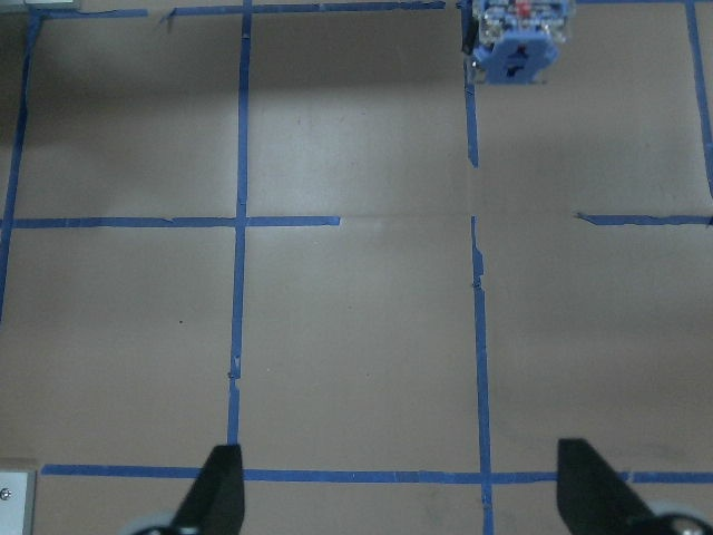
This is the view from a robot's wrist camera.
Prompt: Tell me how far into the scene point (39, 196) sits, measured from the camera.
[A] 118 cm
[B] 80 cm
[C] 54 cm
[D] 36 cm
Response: C

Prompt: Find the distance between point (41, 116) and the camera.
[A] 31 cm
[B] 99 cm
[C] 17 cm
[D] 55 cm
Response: D

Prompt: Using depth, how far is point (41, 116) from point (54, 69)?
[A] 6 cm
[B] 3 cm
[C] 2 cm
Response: A

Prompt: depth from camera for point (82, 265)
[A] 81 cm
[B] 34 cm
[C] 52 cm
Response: C

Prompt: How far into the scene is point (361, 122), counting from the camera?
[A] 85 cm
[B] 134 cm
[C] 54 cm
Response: C

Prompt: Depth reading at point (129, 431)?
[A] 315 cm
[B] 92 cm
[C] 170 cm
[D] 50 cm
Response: D

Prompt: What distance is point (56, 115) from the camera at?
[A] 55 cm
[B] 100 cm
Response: A

